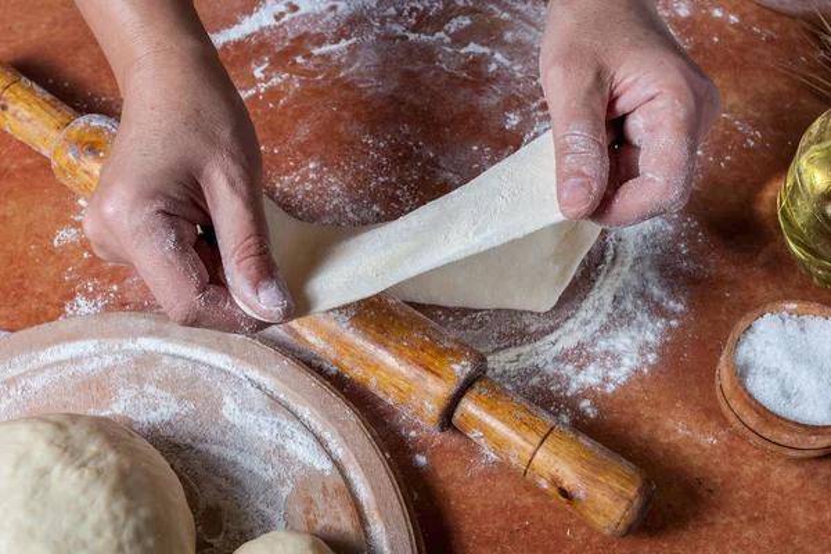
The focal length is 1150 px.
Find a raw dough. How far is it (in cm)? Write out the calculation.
Location: (445, 245)
Edges: (281, 270), (592, 223)
Apparent size = sqrt((592 - 281)**2 + (270 - 223)**2) = 315 px
Physical size ~ 18.0 cm
Distance from the camera = focal length * physical size / apparent size = 1150 * 18.0 / 315 = 65.7 cm
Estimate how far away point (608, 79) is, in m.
0.664
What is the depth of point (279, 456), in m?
0.702
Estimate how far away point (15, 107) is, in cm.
79.3
